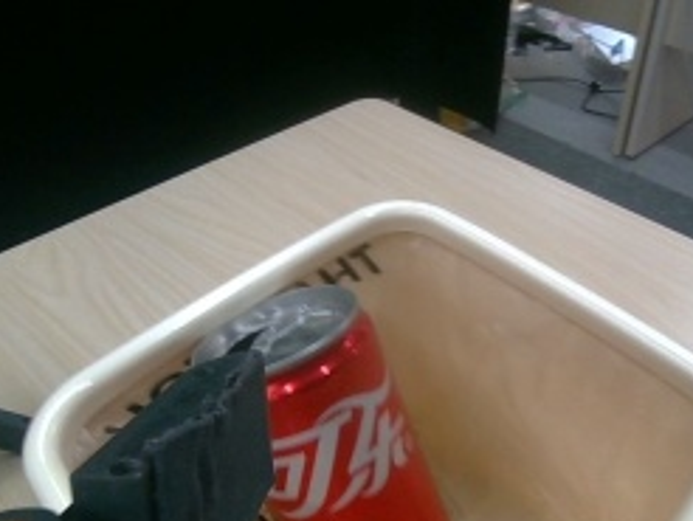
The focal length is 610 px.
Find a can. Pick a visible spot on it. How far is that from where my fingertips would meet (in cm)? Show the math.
Where the fingertips would meet: pixel (489, 373), depth ~ 11.2 cm
Can: pixel (356, 511), depth ~ 19.1 cm
Forward = object depth - fingertip depth = 19.1 - 11.2 = 7.9 cm
Right of the fingertips ~ -3.5 cm
Down from the fingertips ~ 4.8 cm
Straight-line distance = sqrt(forward**2 + right**2 + down**2) = sqrt(7.9**2 + (-3.5)**2 + 4.8**2) = 9.9 cm
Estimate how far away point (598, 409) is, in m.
0.218
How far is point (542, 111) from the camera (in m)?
1.929
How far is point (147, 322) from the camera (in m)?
0.401
